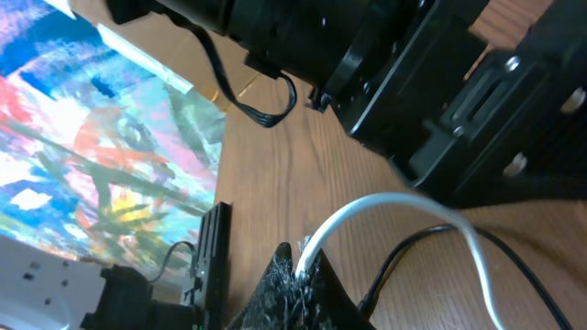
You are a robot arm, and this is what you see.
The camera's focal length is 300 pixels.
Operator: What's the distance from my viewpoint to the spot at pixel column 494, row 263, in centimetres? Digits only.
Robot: 20.3
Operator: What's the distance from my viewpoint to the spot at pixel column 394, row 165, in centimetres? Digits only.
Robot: 10.1
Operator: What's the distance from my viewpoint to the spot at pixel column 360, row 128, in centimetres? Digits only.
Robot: 9.6
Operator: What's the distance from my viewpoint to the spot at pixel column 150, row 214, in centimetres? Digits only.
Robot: 117.5
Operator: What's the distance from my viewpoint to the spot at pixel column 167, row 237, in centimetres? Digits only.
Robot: 129.4
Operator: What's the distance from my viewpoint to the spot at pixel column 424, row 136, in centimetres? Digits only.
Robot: 9.7
